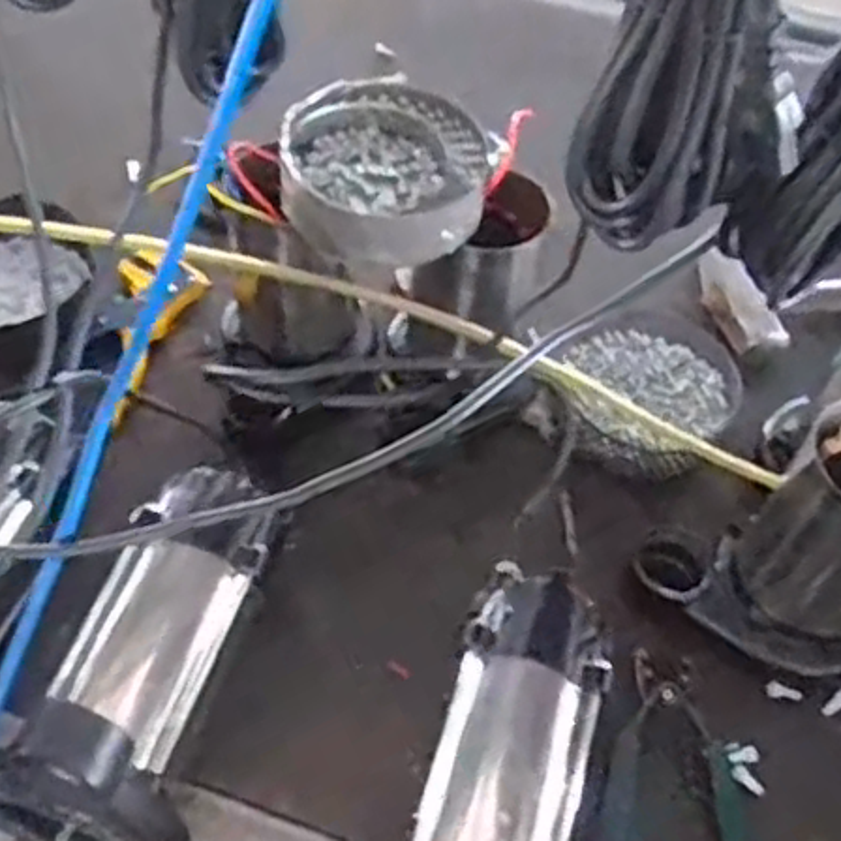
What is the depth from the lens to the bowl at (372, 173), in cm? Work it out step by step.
Opposite edges: (279, 168), (493, 168)
Physical span parallel to the image plane ≈ 14.2 cm
Span in the image = 493 − 279 = 214 px
Focal length ≈ 1090 px
Distance = focal length × physical span ÷ span in the image = 1090 × 14.2 ÷ 214 = 72.3 cm
